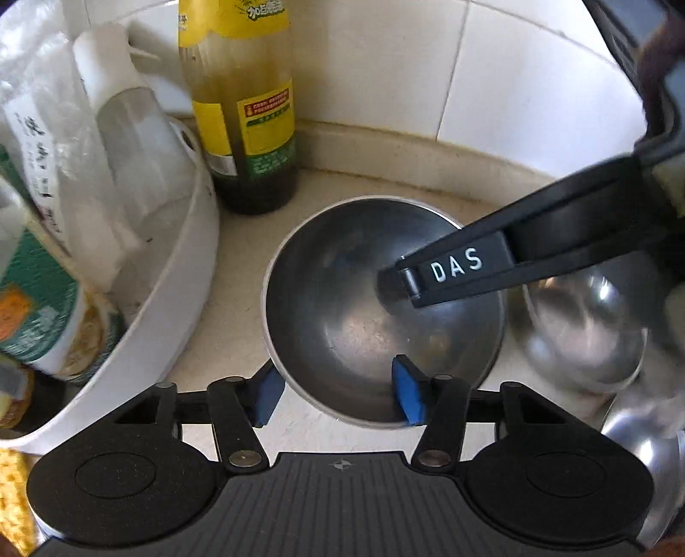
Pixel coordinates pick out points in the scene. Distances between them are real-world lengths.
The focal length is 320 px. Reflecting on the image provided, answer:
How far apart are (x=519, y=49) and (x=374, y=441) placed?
259mm

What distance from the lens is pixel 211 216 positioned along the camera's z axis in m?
0.185

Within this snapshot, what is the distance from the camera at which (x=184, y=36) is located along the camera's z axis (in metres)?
0.106

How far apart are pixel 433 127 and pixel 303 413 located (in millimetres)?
215

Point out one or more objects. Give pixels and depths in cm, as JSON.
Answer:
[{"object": "steel bowl", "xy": [342, 300], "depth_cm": 15.9}, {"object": "yellow-labelled bottle", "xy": [248, 128], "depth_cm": 17.3}, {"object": "tiled wall", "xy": [513, 85], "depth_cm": 16.3}, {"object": "beige counter", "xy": [239, 318], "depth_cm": 20.4}, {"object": "white basin", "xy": [179, 300], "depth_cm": 15.5}]

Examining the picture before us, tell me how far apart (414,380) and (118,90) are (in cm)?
23.9

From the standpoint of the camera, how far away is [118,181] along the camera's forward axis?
0.495 ft

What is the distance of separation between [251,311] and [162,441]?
0.487 ft

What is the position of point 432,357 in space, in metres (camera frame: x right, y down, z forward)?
(0.045, 0.033, 0.154)

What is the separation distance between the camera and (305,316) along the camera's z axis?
15.0 cm

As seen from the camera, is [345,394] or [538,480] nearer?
[538,480]

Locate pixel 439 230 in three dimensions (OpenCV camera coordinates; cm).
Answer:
(4.7, -2.8, 14.9)

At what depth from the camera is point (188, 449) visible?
0.061 metres

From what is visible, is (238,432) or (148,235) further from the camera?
(148,235)

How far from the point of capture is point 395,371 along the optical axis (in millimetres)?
134

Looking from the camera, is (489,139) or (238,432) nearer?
(238,432)

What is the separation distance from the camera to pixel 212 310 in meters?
0.203

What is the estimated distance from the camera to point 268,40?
126 mm
